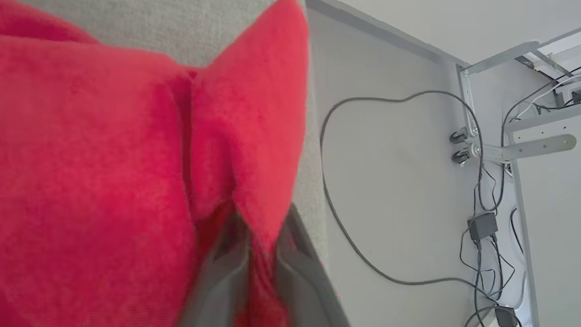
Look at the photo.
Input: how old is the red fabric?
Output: can't tell from a photo
Input: Determine whether the point at [339, 148] is located at a distance greater than 40 cm from the camera. True or false?
Output: true
Input: Please give distance of the point at [518, 148] from the point at [561, 219]. (in cm) Use a full sentence.
Output: The point at [518, 148] and the point at [561, 219] are 16.6 cm apart.
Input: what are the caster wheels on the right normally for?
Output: They let a piece of furniture or equipment roll across the floor.
Input: The point at [561, 219] is further than the point at [365, 170] by how much (cm)? Use a full sentence.
Output: In this image, the point at [561, 219] is behind the point at [365, 170] by roughly 11.9 cm.
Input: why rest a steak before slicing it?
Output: Resting helps the meat hold on to its juices when you cut it.
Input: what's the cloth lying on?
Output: It's on a light grey surface that looks like it's covered in fabric.
